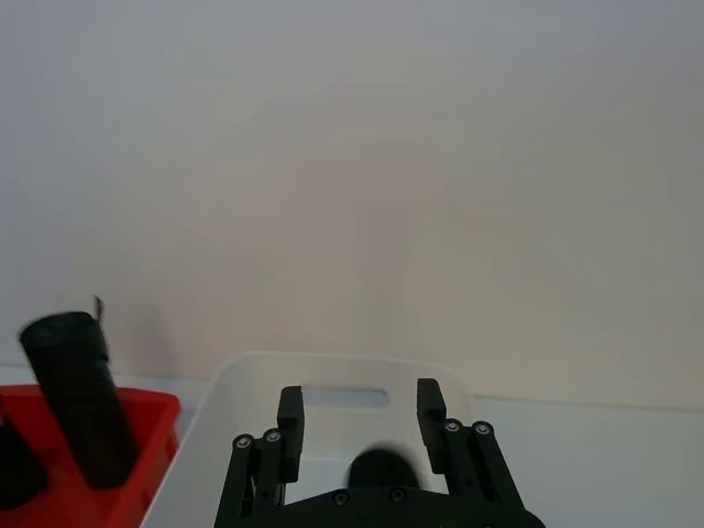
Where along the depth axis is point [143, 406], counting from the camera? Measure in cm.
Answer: 37.4 cm
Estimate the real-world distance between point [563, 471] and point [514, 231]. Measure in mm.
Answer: 228 mm
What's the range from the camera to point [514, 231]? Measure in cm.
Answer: 35.8 cm
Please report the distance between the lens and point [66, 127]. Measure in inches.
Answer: 13.6 in
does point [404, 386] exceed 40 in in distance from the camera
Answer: No
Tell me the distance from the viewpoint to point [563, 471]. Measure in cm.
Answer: 39.4 cm
